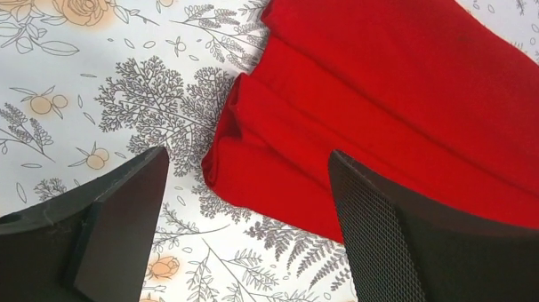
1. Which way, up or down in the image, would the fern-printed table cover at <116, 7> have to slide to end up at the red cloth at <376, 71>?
down
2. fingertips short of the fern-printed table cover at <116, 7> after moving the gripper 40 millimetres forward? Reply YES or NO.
YES
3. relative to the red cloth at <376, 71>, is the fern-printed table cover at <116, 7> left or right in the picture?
left
